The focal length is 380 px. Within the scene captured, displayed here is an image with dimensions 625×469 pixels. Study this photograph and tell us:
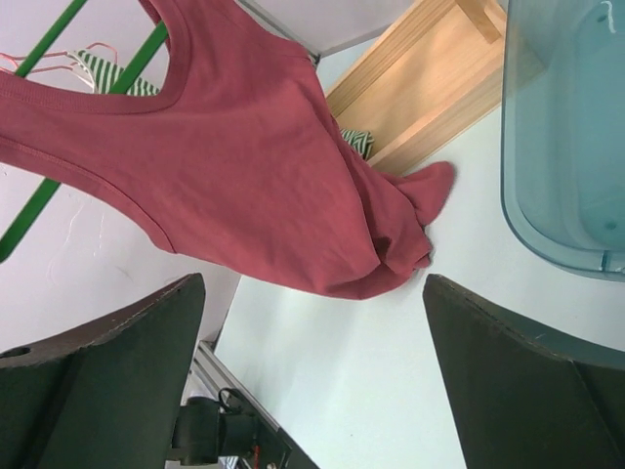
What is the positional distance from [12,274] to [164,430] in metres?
0.741

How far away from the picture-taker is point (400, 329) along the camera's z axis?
47.4 centimetres

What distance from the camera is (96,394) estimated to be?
7.7cm

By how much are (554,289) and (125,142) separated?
40.8 centimetres

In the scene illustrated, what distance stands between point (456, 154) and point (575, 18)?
18.4cm

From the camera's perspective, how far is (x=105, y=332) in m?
0.088

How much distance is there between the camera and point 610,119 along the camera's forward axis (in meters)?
0.362

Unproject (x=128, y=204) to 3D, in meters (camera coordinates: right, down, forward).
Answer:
(-0.164, -0.028, 0.331)

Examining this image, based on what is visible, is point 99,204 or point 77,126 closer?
point 77,126

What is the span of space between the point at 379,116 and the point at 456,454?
0.488 m

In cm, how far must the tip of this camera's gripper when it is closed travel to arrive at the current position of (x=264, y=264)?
23.5

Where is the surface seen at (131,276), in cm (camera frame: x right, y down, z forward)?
(-38.1, 8.0, 78.0)

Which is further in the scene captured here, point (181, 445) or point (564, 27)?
point (181, 445)

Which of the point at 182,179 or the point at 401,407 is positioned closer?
the point at 182,179

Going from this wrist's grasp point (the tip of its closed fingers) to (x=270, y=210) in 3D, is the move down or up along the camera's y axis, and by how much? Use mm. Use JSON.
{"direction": "up", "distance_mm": 43}

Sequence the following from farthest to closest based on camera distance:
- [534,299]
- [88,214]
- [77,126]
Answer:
1. [88,214]
2. [534,299]
3. [77,126]

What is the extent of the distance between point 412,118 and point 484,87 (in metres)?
0.136

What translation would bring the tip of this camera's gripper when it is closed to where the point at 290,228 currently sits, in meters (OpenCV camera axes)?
(-0.026, -0.026, 0.240)

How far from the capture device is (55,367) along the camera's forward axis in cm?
6.6

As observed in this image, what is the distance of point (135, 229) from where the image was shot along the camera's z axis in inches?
30.26

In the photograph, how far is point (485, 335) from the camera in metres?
0.096

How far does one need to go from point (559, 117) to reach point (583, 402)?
41.5cm

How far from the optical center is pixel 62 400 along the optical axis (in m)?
0.068

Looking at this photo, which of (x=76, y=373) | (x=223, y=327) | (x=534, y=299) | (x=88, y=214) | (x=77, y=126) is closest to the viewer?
(x=76, y=373)

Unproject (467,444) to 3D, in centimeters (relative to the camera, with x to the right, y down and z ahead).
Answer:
(4.3, 5.9, 10.9)

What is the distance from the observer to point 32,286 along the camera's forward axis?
68.6 cm

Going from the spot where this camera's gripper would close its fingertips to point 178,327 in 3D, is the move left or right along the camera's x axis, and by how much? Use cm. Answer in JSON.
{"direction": "left", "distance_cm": 4.3}
